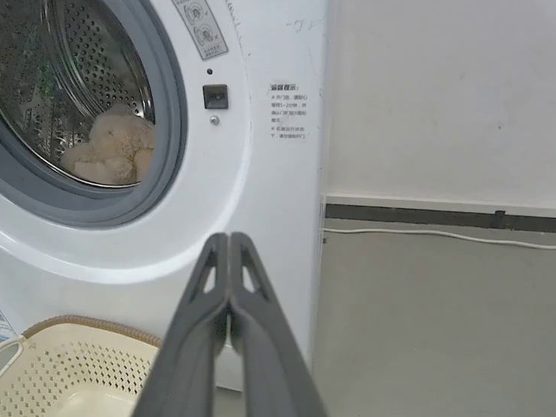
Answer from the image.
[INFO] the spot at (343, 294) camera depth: 78.9cm
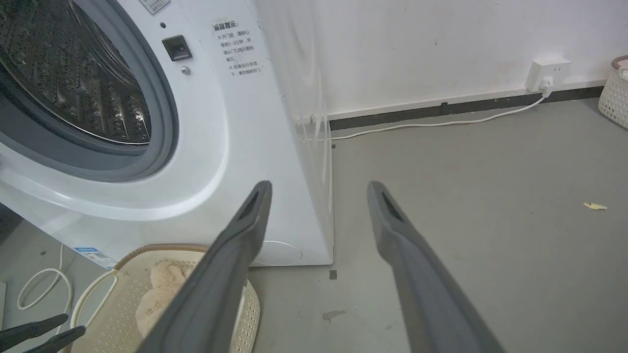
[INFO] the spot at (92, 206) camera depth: 43.5cm
